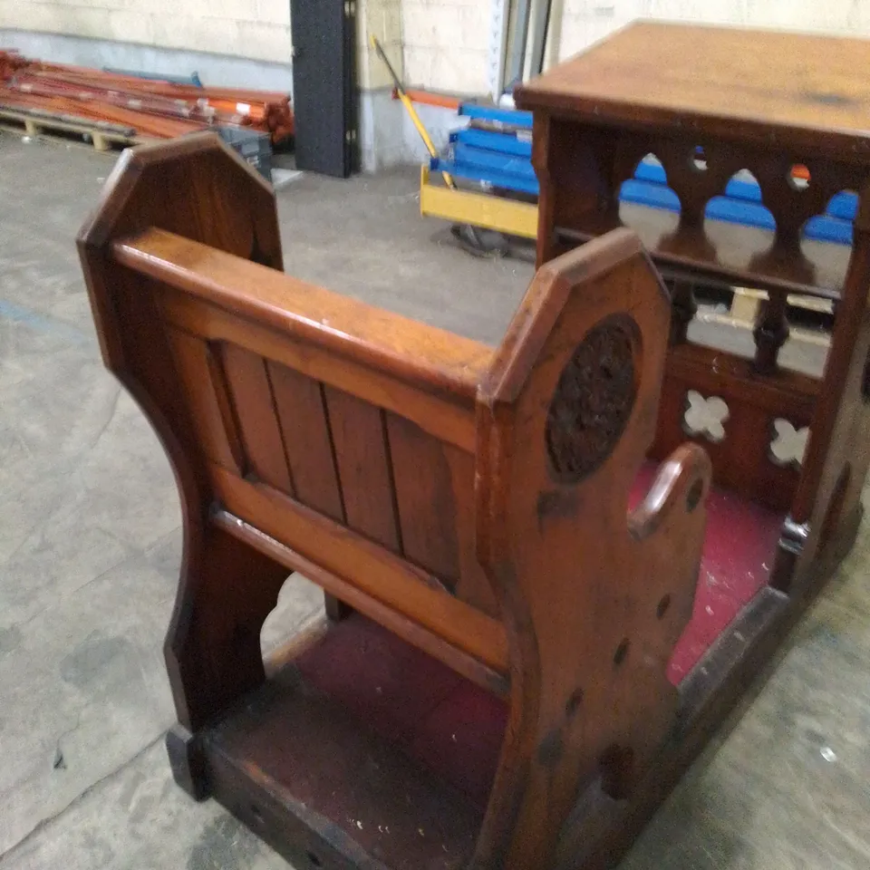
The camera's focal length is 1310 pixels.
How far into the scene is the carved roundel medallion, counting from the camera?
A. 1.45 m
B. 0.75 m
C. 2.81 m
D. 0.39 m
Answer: A
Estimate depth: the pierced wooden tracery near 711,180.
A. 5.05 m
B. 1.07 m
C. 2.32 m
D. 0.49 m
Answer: C
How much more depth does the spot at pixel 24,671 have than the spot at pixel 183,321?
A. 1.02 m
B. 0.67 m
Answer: B
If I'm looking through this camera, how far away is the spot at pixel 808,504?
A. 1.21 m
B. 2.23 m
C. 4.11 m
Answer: B
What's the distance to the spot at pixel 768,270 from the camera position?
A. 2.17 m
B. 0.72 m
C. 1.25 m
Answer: A
